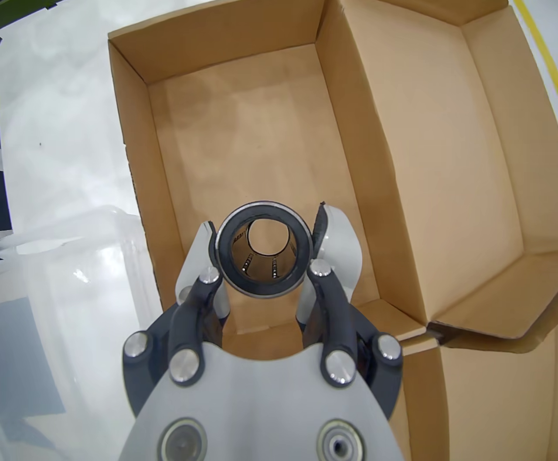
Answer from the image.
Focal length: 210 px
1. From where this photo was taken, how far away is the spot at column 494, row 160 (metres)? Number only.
0.216
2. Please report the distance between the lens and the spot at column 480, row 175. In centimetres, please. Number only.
20.3
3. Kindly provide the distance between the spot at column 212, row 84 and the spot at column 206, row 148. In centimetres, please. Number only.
7.5
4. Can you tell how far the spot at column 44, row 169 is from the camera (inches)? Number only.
9.5
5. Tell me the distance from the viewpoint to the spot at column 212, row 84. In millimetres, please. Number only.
233
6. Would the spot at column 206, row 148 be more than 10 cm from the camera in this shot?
yes
